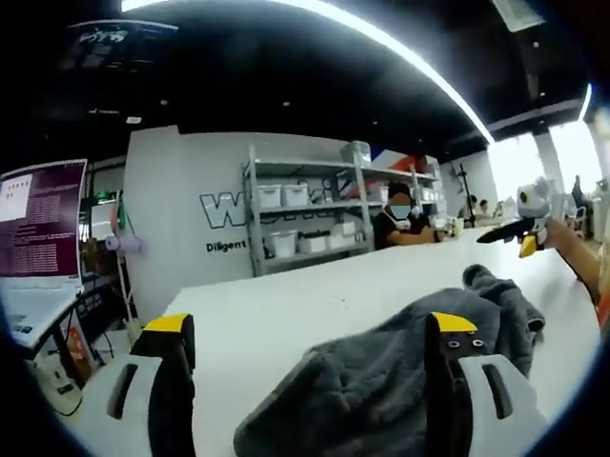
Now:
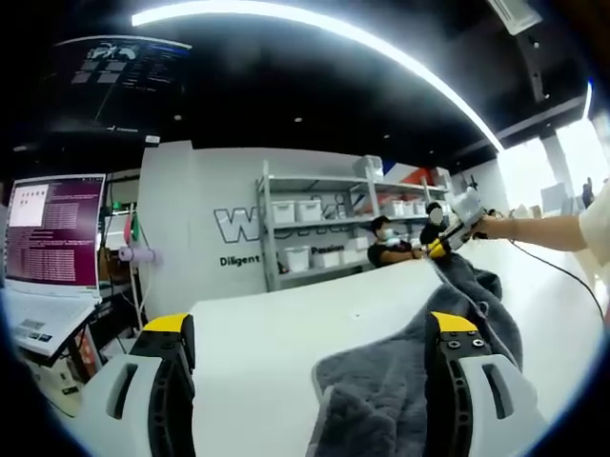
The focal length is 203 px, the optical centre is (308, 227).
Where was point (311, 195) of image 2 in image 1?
[297, 180]
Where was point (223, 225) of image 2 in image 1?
[209, 210]
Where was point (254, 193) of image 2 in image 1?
[241, 178]
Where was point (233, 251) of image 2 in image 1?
[219, 237]
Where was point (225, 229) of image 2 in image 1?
[211, 215]
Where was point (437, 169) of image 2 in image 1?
[425, 158]
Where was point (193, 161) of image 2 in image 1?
[180, 146]
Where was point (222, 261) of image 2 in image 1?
[208, 247]
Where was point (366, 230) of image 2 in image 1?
[353, 216]
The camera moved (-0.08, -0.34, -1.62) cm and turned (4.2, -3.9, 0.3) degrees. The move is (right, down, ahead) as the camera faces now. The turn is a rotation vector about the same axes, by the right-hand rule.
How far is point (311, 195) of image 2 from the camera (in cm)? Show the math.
In image 1: (297, 180)
Lens distortion: small
Corrected for the turn = (297, 180) rotated by (-4.2, 3.9, -0.3) degrees = (311, 196)
Parallax in y = 196 - 195 = 1 px, too small to triangulate
Depth by eye ~ 315.0 cm
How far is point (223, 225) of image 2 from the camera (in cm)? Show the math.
In image 1: (209, 210)
Lens distortion: too large to triangulate
Depth by eye ~ 254.6 cm
